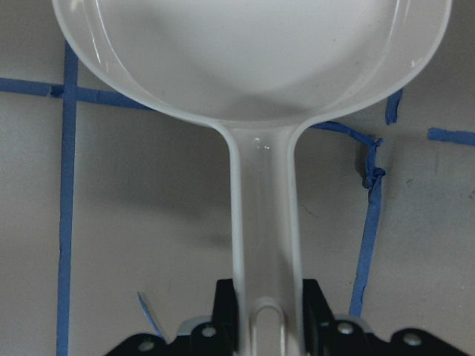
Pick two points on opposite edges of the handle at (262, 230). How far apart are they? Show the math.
Actual size ≈ 8.5 cm
Endpoints: (259, 129), (266, 312)
Apparent size = √((266 - 259)² + (312 - 129)²) = 183 px
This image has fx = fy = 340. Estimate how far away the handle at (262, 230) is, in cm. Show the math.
Distance from the camera = focal length · actual size / apparent size = 340 · 8.5 / 183 = 15.8 cm
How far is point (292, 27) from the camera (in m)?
0.218
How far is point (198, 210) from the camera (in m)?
0.265
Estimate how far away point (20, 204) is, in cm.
26.5
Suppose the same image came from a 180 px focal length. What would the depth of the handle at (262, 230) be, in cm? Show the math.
Distance from the camera = focal length · actual size / apparent size = 180 · 8.5 / 183 = 8.4 cm
